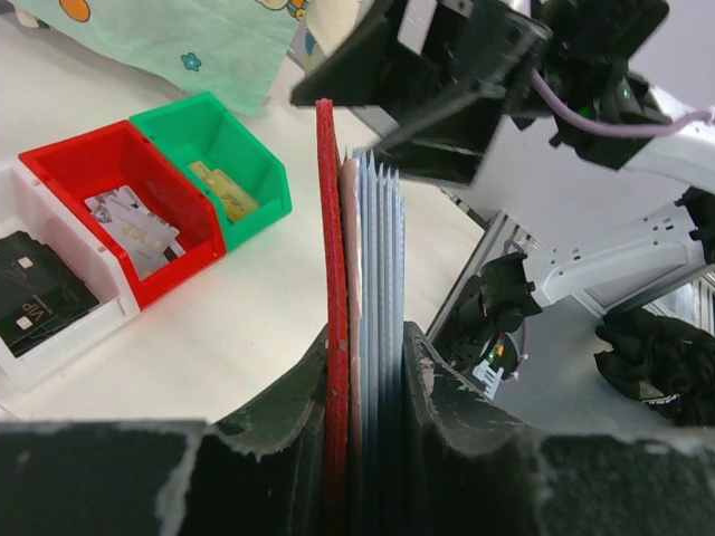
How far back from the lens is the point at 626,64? about 33.6 centimeters
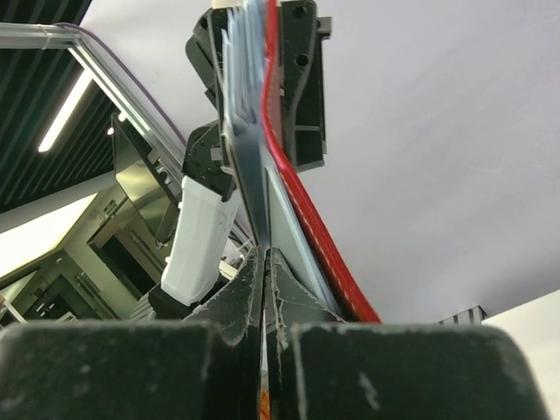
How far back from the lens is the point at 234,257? about 74.9 centimeters
